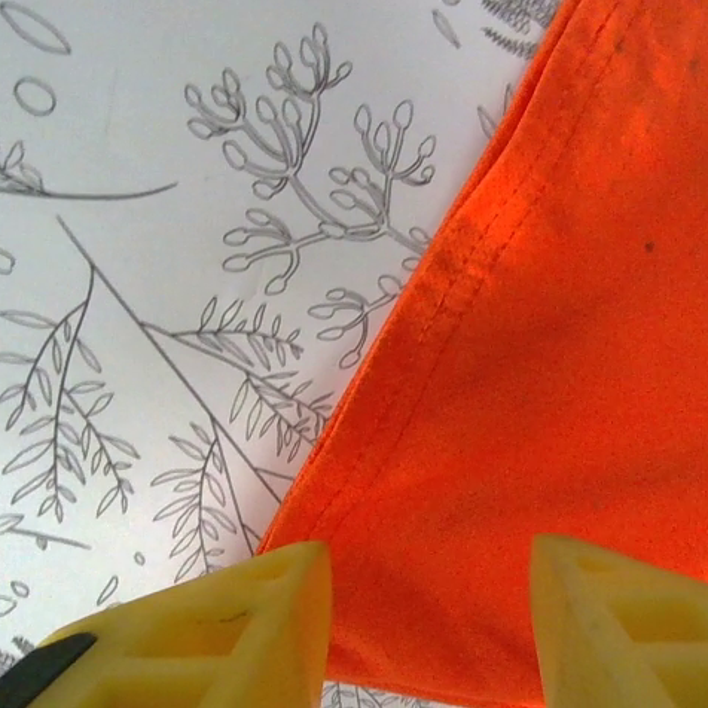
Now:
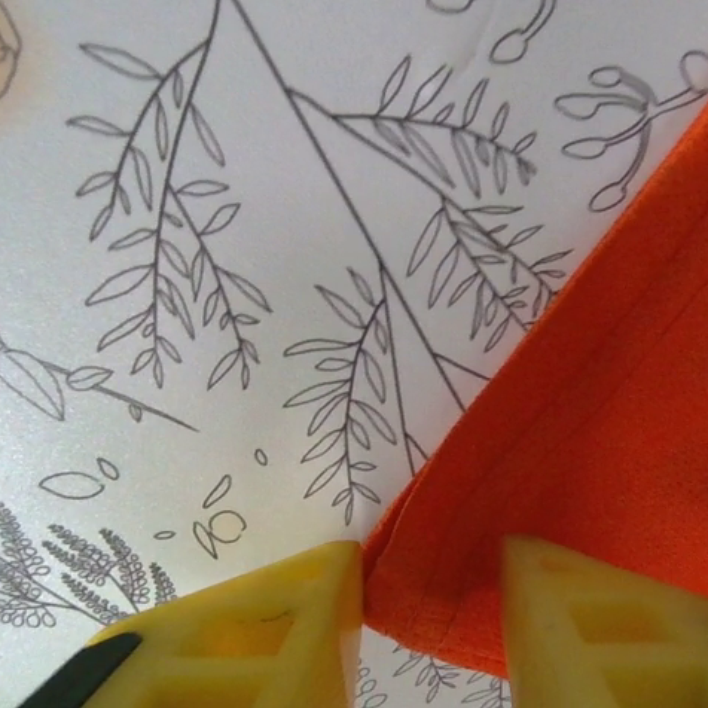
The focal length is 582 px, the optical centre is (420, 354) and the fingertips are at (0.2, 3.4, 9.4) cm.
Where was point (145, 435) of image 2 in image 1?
[49, 558]
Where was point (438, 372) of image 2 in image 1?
[258, 480]
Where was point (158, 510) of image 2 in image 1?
[60, 614]
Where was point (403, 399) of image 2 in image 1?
[238, 501]
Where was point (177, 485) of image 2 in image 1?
[76, 591]
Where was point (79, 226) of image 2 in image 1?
out of view
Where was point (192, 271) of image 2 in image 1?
[82, 439]
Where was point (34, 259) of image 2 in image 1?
out of view
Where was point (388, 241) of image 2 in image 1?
[215, 403]
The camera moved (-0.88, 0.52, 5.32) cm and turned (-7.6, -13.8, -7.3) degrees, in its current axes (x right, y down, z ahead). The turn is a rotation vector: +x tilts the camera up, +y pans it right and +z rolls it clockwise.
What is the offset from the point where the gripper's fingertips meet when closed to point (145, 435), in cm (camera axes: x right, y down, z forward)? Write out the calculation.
Match in image 1: (49, 558)
Lens distortion: small
Without the rotation = (49, 558) rotated by (7.6, 13.8, 7.3) degrees = (216, 424)
Shift in x = 216 - 145 = 71 px
Pixels from centre = 216 - 420 = -204 px
Depth = (focal length * move right - pixels from centre * move ahead) / shift = (582 * (-0.88) - (-204) * 5.32) / 71 = (-512.16 - (-1085.28)) / 71 = 573.12 / 71 = 8.1 cm
Right of the camera = (x - centre x) * depth / focal length = (145 - 420) * 8.1 / 582 = -3.8 cm
Down from the camera = (y - centre y) * depth / focal length = (435 - 354) * 8.1 / 582 = 1.1 cm
From the fingertips = (right, down, depth) - fingertips = (-3.8, 1.1, 8.1) - (0.2, 3.4, 9.4) = (-4.0, -2.3, -1.3) cm
Would the fingertips close on that exact spot? no
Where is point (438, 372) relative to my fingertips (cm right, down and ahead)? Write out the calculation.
Match in image 1: (258, 480)
Lens distortion: small
Without the rotation = (258, 480) rotated by (7.6, 13.8, 7.3) degrees = (395, 386)
Shift in x = 395 - 438 = -43 px
Pixels from centre = 395 - 420 = -25 px
Depth = (focal length * move right - pixels from centre * move ahead) / shift = (582 * (-0.88) - (-25) * 5.32) / (-43) = (-512.16 - (-133)) / (-43) = -379.16 / (-43) = 8.8 cm
Right of the camera = (x - centre x) * depth / focal length = (438 - 420) * 8.8 / 582 = 0.3 cm
Down from the camera = (y - centre y) * depth / focal length = (372 - 354) * 8.8 / 582 = 0.3 cm
From the fingertips = (right, down, depth) - fingertips = (0.3, 0.3, 8.8) - (0.2, 3.4, 9.4) = (0.1, -3.1, -0.6) cm
Would the fingertips close on that exact spot? no
